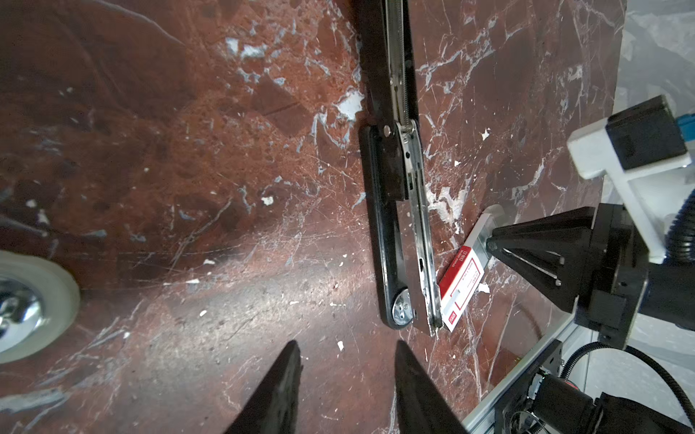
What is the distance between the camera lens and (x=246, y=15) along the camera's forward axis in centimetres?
12.1

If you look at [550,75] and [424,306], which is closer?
[424,306]

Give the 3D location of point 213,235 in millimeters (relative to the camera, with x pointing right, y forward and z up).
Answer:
(-68, 126, -9)

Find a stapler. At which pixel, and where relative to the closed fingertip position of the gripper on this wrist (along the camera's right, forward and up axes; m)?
(384,225), offset (0.028, 0.082, 0.045)

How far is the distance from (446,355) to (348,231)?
186 millimetres

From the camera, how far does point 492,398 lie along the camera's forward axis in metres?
0.33

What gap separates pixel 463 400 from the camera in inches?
11.36

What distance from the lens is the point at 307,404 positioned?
0.562 feet

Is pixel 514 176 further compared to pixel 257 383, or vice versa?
pixel 514 176

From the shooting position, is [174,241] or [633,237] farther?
[633,237]

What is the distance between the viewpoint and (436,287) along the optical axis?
6.96 inches

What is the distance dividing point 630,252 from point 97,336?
0.31m

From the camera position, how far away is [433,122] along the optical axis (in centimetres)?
20.0

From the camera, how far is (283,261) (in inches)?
5.83

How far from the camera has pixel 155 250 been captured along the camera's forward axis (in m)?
0.11

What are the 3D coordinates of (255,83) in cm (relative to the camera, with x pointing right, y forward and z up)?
(-4.7, 12.7, 6.5)

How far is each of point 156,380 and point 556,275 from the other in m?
0.28

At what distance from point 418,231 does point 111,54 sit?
6.93 inches
